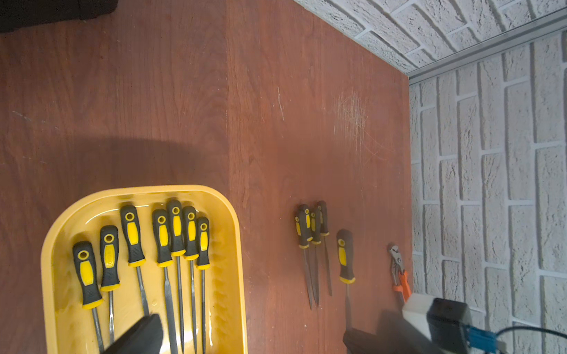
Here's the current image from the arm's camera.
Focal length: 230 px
When you look at this picture and think about how far things are from the camera, which would you say is nearer, the surface at (153, 24) or the yellow storage box at (49, 262)? yellow storage box at (49, 262)
In terms of depth, which comes first from the camera: the surface at (230, 101) or the surface at (206, 246)? surface at (206, 246)
Guess how far the surface at (194, 65) is from the lens. In cm, please. 31.4
camera to the surface at (524, 124) distance pls
In cm, please. 58.2
Depth reading at the surface at (420, 227) (cm)? 73.6
Please determine how far apart the yellow storage box at (49, 262) and the surface at (420, 227) are. In cm, please. 83.3
Straight-line distance, the surface at (206, 246) to the surface at (230, 101) (cm)? 19.5
What's the distance between the surface at (194, 65) and the surface at (98, 11) (cm)? 10.6
